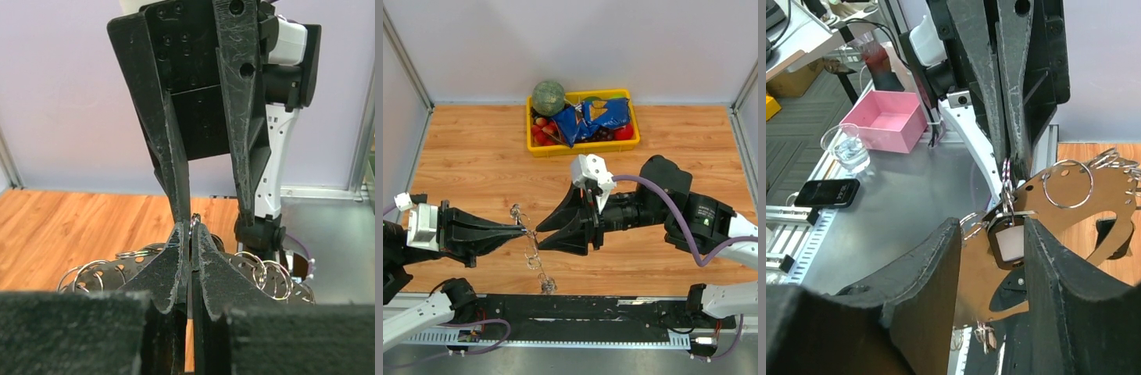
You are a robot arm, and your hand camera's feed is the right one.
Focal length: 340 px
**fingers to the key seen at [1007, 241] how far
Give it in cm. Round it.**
2 cm from the fingertips.

